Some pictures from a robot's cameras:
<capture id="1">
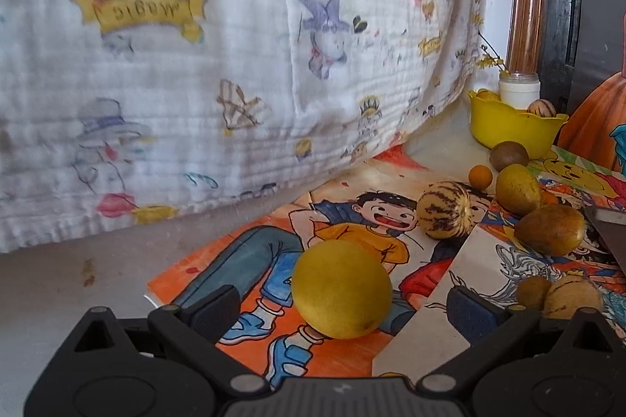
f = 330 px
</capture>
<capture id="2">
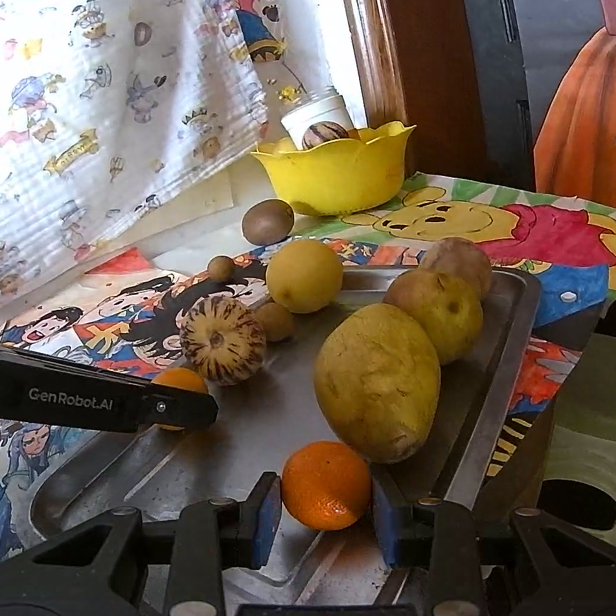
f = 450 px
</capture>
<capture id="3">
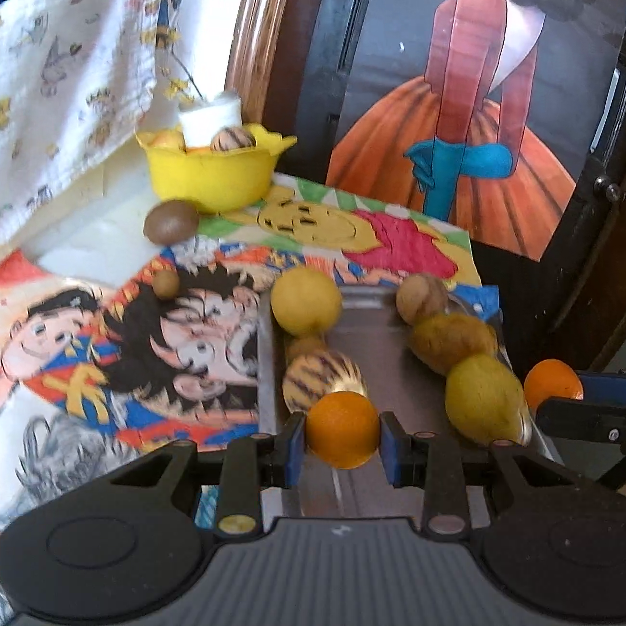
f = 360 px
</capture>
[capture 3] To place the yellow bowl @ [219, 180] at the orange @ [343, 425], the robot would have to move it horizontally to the right in the image.
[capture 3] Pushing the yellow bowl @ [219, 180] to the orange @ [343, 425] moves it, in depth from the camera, closer
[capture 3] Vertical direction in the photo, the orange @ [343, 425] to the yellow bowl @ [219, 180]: up.
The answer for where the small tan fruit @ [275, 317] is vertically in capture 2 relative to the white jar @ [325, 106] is down.
